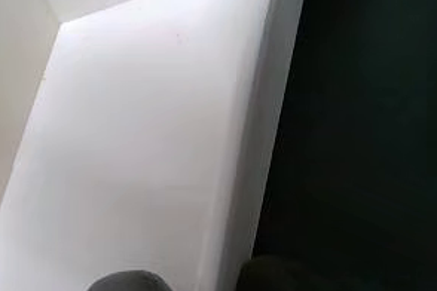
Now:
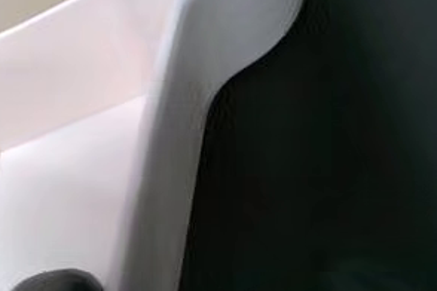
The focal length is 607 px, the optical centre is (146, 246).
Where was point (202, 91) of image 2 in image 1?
out of view
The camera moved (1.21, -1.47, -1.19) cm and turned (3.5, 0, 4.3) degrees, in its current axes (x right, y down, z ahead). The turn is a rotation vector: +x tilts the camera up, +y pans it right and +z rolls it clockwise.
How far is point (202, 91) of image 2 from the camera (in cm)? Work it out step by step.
In image 1: out of view, so can't triangulate
Depth by eye ≈ 12.5 cm
